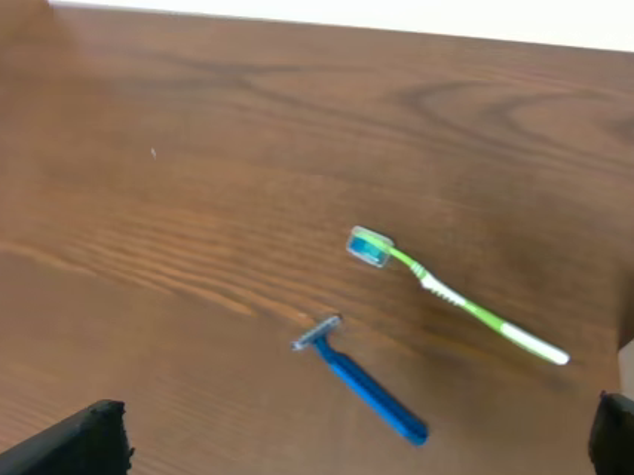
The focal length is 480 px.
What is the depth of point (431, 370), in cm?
35.2
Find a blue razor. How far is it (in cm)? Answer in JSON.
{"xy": [400, 417], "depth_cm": 33.3}
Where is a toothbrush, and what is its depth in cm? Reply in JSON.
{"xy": [370, 245], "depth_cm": 39.7}
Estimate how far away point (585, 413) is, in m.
0.325
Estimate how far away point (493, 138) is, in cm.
44.4
